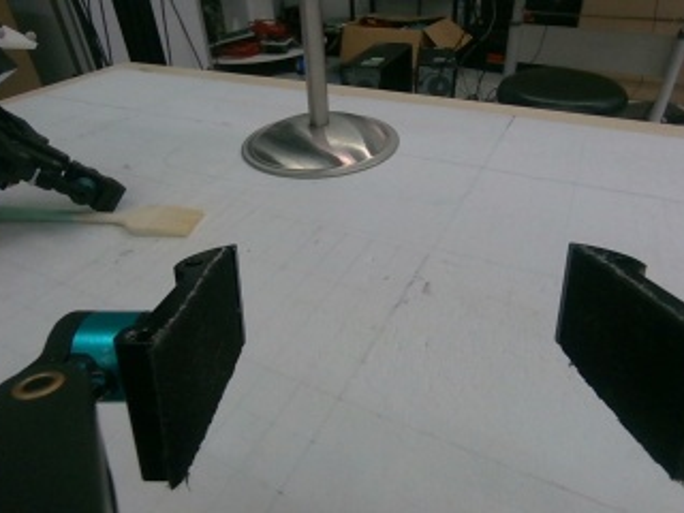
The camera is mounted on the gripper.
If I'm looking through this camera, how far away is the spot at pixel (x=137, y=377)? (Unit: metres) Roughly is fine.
0.07 m
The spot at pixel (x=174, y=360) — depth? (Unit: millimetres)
72 mm
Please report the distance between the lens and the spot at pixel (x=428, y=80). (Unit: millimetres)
1801 mm
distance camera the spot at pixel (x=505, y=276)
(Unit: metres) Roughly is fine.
0.27 m
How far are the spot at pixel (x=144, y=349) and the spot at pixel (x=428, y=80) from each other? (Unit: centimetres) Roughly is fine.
191 cm
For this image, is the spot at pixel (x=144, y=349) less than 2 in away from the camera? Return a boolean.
false
